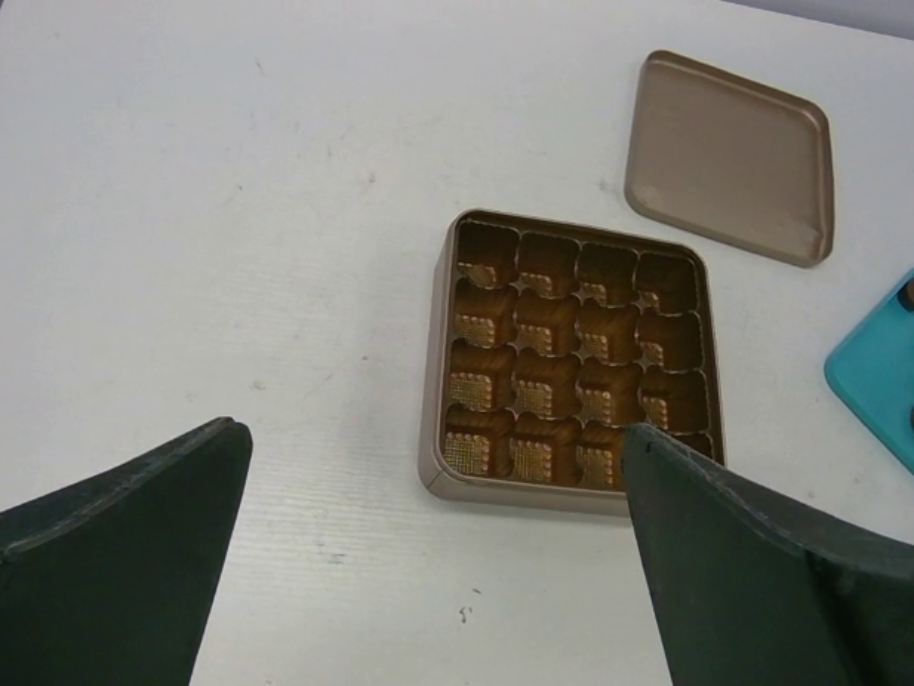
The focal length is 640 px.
Where's the brown gridded tin at (x=574, y=334) relative to the claw, left or right? Reply in plain English. Answer: Easy: right.
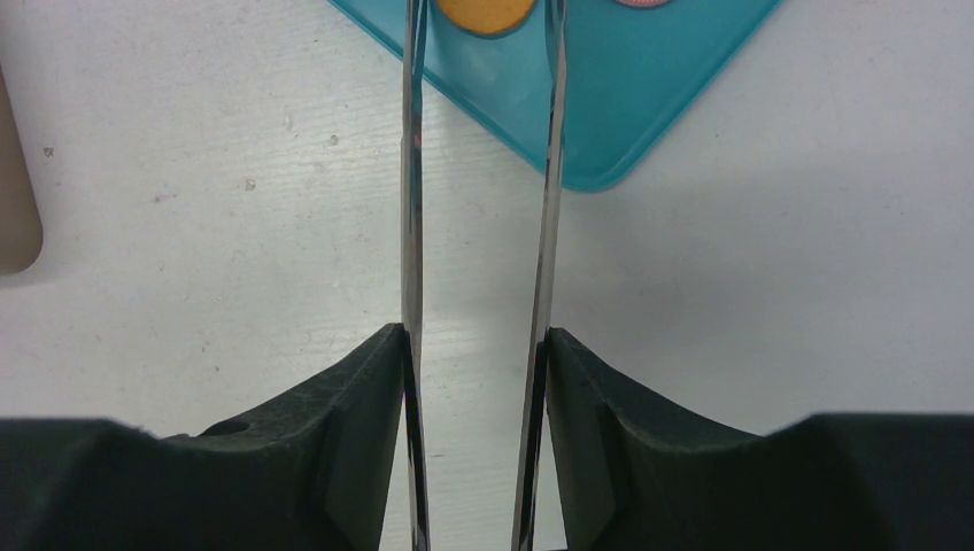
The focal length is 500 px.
Where's the teal plate at (x=647, y=54) relative to the claw, left or right? Reply in plain English. Answer: Easy: right.
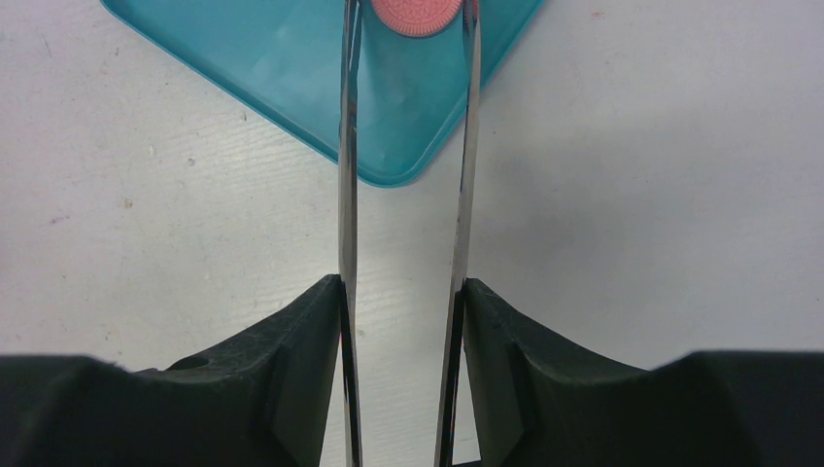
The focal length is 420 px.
Where's the teal plate at (x=258, y=44) relative to the claw, left or right? Reply in plain English. Answer: Easy: left.
